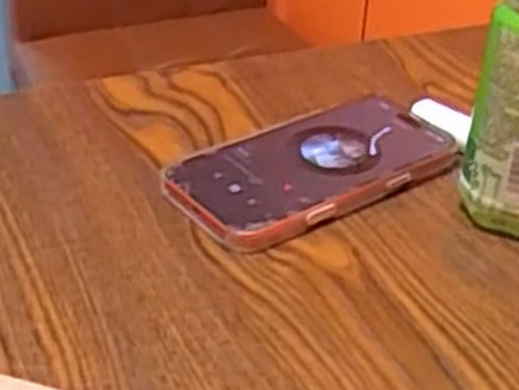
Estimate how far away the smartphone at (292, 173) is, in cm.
53.2
